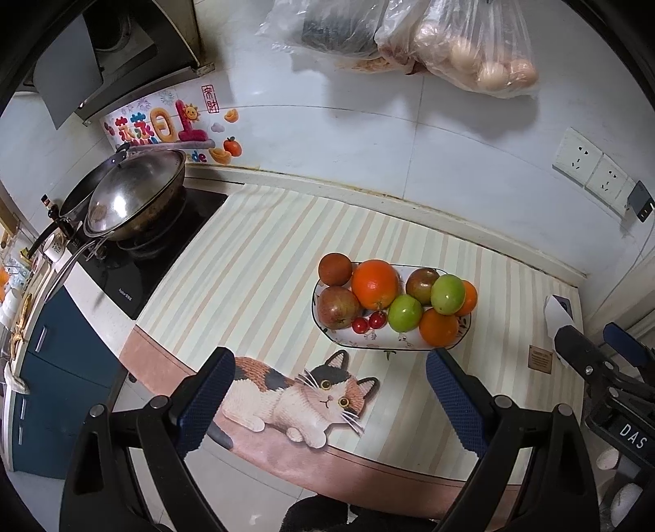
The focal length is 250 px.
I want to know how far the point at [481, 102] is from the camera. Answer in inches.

About 10.6 in

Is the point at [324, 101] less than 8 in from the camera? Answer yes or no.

No

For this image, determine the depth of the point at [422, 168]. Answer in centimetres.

About 42.8 cm

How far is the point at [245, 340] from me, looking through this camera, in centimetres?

About 40.3 cm

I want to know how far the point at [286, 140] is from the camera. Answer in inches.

About 19.3 in

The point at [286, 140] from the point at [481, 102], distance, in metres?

About 0.401 m

